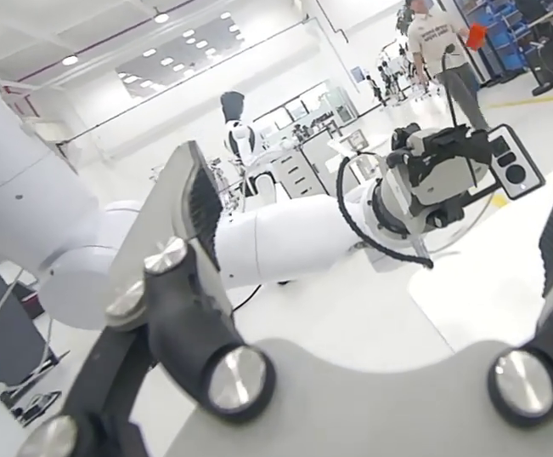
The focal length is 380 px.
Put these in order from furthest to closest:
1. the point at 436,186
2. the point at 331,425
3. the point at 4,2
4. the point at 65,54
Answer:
the point at 65,54 > the point at 4,2 > the point at 436,186 > the point at 331,425

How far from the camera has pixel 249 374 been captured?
0.227 ft

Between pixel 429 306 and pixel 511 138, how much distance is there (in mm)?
372

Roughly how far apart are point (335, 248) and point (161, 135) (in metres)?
7.518

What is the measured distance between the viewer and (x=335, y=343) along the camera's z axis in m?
2.171

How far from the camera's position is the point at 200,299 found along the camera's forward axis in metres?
0.087

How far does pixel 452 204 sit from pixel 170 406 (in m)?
2.838

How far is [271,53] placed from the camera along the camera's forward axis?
6664 millimetres

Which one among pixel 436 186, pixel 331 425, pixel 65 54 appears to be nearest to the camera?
pixel 331 425

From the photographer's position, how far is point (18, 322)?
4961 millimetres

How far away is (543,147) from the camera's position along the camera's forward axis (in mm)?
2255

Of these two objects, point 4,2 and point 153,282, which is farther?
point 4,2

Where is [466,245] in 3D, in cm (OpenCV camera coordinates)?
(34.8, 4.0, 67.6)

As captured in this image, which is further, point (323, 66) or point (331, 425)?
point (323, 66)

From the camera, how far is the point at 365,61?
243.73 inches

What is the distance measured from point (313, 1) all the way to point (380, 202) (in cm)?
704.7

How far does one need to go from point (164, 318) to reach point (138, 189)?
8.117 m

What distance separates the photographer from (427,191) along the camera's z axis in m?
0.236

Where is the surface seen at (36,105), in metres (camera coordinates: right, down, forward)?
(-4.118, -2.297, 7.825)

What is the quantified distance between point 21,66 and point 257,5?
3964mm

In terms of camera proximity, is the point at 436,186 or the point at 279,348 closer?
the point at 279,348

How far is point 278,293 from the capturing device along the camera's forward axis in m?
3.351

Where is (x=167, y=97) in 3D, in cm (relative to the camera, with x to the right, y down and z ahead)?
(-192.7, -237.7, 723.5)
